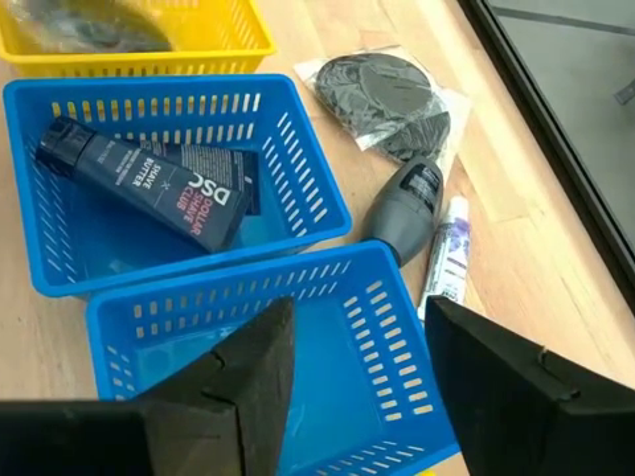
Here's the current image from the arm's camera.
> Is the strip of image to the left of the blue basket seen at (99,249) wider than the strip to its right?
no
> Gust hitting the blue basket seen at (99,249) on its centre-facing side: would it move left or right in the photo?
left
